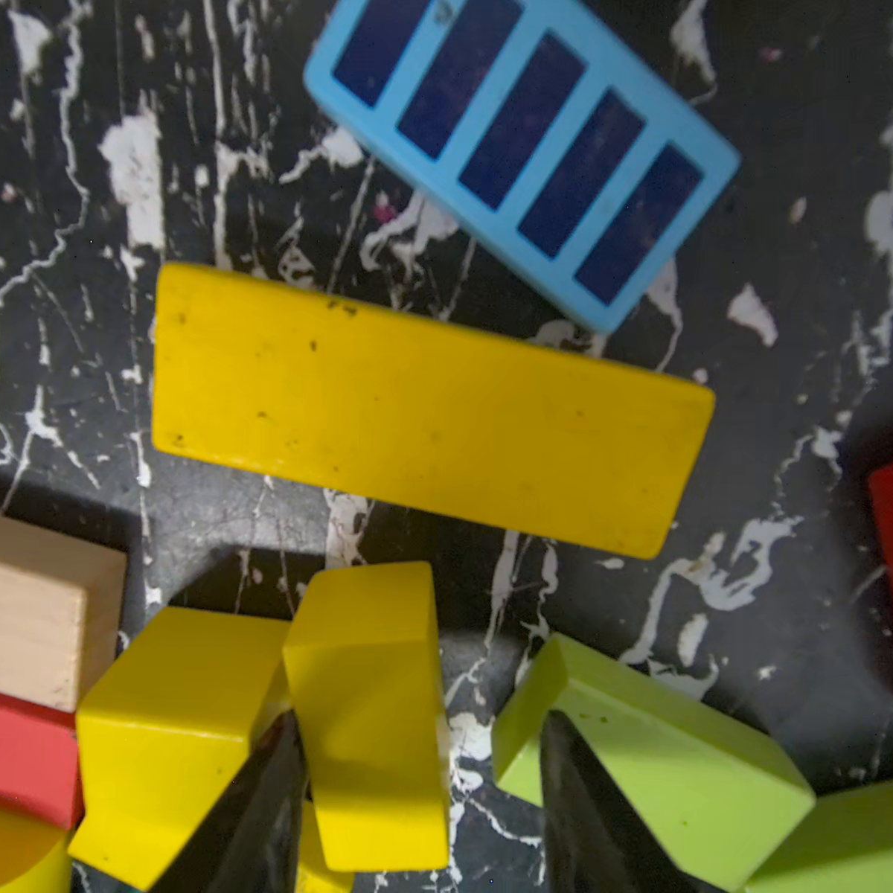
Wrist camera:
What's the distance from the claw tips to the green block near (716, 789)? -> 6.1 centimetres.
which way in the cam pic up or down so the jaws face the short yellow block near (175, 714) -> Up.
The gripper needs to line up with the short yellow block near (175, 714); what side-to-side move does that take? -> 4.3 centimetres left.
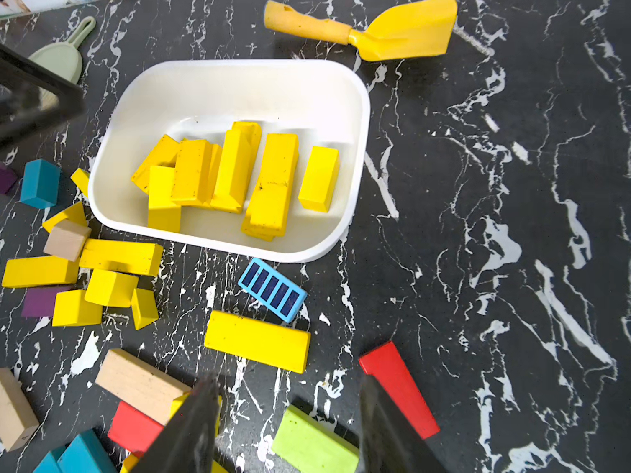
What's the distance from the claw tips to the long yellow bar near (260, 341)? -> 14.9 centimetres.
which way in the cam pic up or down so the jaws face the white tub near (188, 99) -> Up.
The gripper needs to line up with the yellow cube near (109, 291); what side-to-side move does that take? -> 17.1 centimetres left.
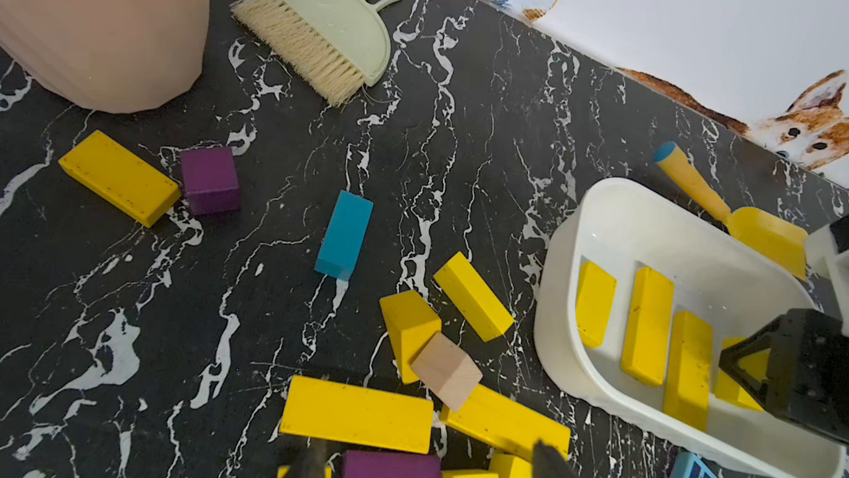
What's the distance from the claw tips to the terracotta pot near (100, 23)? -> 24.5 centimetres.
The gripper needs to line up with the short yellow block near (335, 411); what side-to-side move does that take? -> 5.7 centimetres left.
